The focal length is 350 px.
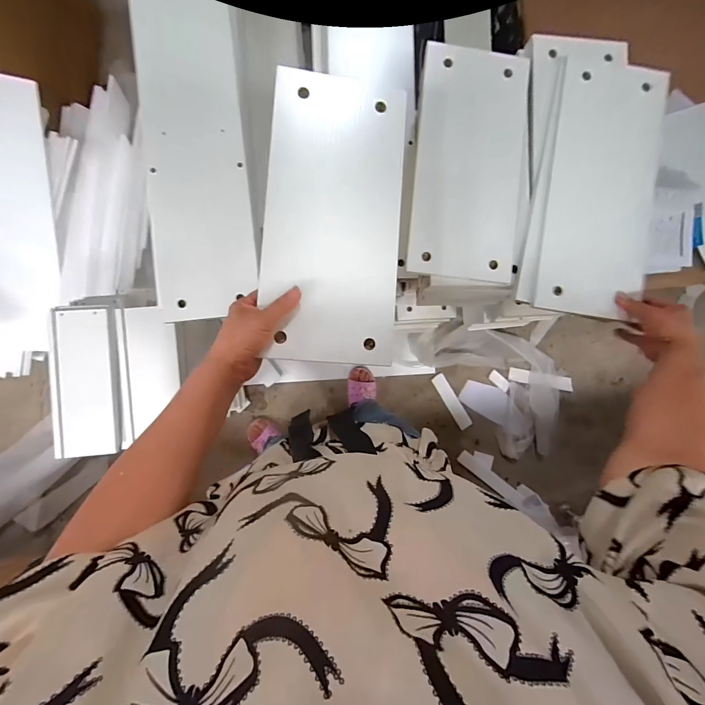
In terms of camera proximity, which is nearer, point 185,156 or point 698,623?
point 698,623

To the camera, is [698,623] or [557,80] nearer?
[698,623]

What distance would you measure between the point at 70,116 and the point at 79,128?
0.040 meters

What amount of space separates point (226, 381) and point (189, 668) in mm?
253

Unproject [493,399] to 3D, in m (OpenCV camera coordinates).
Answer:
(0.547, 0.181, 1.359)

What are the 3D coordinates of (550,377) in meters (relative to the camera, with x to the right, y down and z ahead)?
(0.749, 0.096, 1.330)

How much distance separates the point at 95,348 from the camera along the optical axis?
0.731 m

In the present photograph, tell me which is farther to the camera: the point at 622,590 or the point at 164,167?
the point at 164,167

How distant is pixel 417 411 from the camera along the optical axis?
4.308 ft

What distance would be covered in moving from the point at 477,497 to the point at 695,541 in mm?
138

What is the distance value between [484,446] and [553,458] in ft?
0.881

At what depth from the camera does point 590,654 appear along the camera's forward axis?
16.2 cm

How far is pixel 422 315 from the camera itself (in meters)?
0.973

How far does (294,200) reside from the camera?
42.5 centimetres

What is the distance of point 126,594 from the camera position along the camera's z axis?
0.195 m

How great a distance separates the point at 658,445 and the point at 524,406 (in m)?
1.076

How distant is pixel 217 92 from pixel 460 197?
1.497 ft

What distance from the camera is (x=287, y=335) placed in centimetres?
41.4

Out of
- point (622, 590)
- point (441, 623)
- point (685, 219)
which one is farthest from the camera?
point (685, 219)

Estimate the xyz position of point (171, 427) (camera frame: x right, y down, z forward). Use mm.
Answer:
(-169, 70, 327)

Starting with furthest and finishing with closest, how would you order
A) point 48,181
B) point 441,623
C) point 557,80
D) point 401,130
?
point 48,181
point 557,80
point 401,130
point 441,623

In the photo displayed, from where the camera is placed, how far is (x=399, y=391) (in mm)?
1319

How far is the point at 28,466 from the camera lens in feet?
3.939
